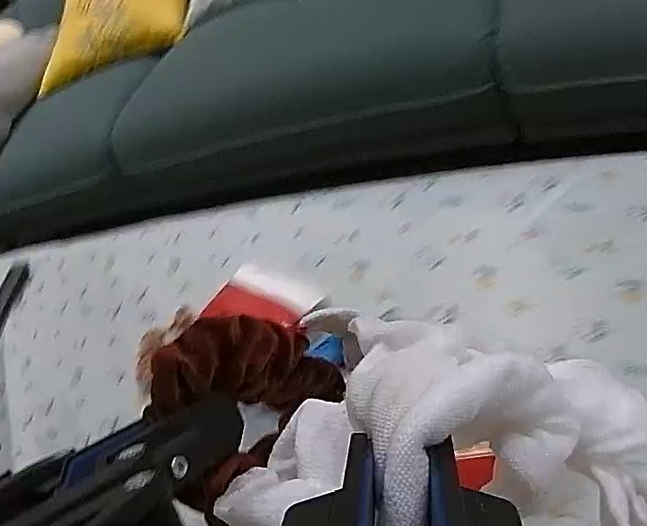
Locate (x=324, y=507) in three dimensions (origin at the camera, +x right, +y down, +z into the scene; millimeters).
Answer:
(-1, 41, 93)

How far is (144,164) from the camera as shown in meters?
1.013

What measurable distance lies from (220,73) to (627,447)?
92.4 centimetres

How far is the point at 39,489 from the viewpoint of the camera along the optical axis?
14.2 cm

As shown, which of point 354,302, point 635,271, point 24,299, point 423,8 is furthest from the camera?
point 423,8

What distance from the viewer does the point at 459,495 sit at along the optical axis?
93mm

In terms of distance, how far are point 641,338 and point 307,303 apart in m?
0.213

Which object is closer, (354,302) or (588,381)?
(588,381)

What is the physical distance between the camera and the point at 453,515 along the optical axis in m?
0.087

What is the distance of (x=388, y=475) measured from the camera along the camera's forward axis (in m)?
0.108

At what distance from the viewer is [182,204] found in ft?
3.480

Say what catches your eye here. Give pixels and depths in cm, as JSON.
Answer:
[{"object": "crumpled white cloth", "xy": [491, 410], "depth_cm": 12.8}, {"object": "scrunchie", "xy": [229, 354], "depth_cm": 17.2}]

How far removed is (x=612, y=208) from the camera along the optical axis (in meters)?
0.370

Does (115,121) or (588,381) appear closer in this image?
(588,381)

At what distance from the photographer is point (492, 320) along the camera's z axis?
0.351 m

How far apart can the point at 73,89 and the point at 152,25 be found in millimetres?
231

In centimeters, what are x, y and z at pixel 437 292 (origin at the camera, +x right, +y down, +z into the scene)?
(7.6, 2.0, 38.4)

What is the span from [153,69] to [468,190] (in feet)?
2.940
